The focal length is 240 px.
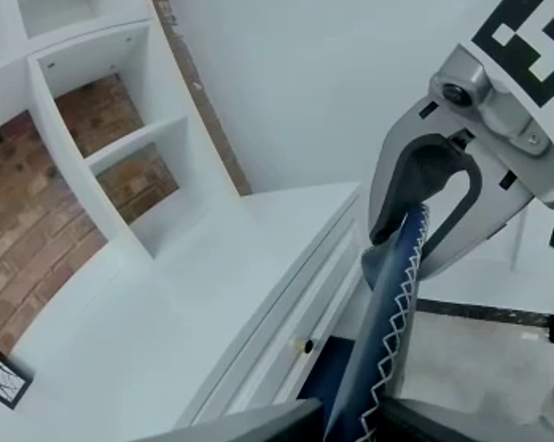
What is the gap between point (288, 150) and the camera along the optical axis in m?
0.915

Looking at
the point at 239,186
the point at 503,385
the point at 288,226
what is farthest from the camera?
the point at 239,186

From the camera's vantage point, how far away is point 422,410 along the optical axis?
0.060m

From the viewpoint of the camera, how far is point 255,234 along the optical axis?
43.4 cm

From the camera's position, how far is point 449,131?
12.1 centimetres

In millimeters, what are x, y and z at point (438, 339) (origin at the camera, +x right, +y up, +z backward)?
(642, -463, -734)

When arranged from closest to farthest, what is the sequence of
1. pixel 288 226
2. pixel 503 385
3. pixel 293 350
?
pixel 293 350, pixel 288 226, pixel 503 385

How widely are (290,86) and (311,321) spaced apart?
2.404 feet

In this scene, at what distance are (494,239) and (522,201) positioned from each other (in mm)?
734

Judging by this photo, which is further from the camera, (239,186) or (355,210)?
(239,186)

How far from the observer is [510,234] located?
52.2 cm

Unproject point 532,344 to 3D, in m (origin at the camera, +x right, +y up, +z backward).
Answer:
(0.950, -0.419, -0.488)

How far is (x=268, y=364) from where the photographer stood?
0.263 metres

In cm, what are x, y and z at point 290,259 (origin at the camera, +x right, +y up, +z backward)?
(1.7, -5.1, -31.8)

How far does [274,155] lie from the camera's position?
966 millimetres

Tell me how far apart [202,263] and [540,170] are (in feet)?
1.450

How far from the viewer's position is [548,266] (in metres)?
0.455

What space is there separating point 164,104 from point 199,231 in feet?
1.167

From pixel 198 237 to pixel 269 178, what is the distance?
22.19 inches

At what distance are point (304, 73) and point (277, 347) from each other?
760 mm

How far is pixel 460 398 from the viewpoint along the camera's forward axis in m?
0.509

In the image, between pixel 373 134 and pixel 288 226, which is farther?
pixel 373 134

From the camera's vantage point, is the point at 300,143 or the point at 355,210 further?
the point at 300,143
